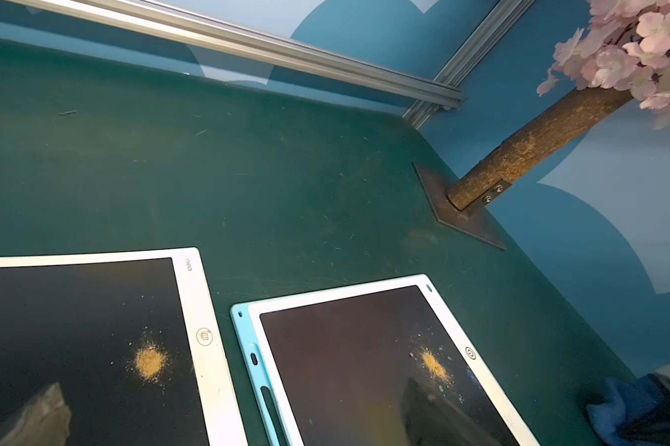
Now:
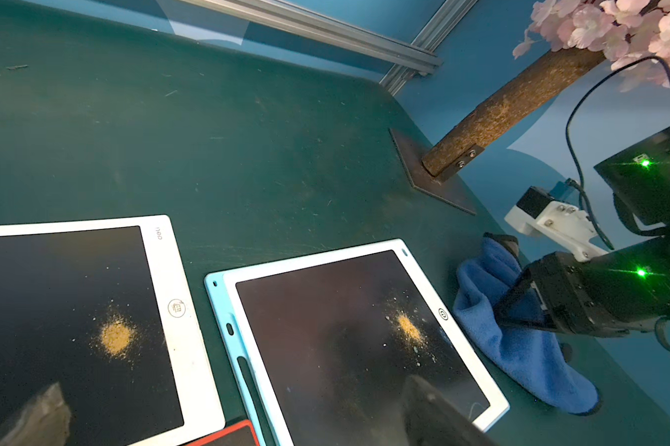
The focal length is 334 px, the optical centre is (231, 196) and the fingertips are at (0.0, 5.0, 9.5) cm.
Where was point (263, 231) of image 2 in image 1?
[286, 264]
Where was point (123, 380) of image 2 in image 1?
[154, 403]
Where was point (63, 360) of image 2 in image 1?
[102, 382]
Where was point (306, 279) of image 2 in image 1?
[328, 313]
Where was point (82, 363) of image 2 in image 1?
[118, 385]
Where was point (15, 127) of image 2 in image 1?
[65, 166]
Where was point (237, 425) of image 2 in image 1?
out of view
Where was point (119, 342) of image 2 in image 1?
[152, 367]
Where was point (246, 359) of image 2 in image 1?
[269, 389]
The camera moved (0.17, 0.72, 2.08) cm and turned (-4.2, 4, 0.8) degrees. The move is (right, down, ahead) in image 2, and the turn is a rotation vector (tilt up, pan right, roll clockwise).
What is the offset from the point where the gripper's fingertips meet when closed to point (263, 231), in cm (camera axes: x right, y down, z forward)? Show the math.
Same point in image 1: (286, 264)
Lens distortion: small
Corrected for the turn = (286, 264) rotated by (4.2, -4, -0.8) degrees = (263, 238)
Shift in y = 238 - 231 = 7 px, too small to triangulate
Depth by eye ≈ 32.4 cm
Right of the camera ≈ 3.1 cm
Down from the camera ≈ 3.2 cm
From the fingertips = (right, down, depth) - fingertips = (3.1, 3.2, 32.4) - (0.0, 5.0, 9.5) = (3.1, -1.8, 22.9) cm
Between the fingers? no
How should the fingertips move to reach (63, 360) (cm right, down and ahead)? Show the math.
Same point in image 1: (102, 382)
Lens distortion: small
Corrected for the turn = (102, 382) rotated by (4.2, -4, -0.8) degrees = (82, 358)
Shift in x = 82 - 63 = 19 px
Pixels from centre = 82 - 231 = -149 px
Depth = (focal length * move right - pixels from centre * move ahead) / shift = (334 * 0.17 - (-149) * 2.08) / 19 = (56.78 - (-309.92)) / 19 = 366.7 / 19 = 19.3 cm
Right of the camera ≈ -9.7 cm
Down from the camera ≈ 8.8 cm
From the fingertips = (right, down, depth) - fingertips = (-9.7, 8.8, 19.3) - (0.0, 5.0, 9.5) = (-9.7, 3.8, 9.8) cm
Between the fingers? no
